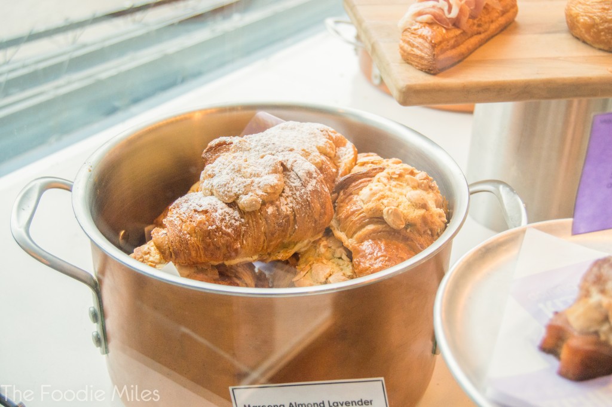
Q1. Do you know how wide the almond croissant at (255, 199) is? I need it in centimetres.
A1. 8.7cm

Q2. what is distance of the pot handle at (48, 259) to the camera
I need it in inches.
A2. 21.5in

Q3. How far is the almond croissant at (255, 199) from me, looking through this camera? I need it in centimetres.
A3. 53.0cm

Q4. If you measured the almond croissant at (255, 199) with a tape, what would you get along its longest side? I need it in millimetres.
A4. 153mm

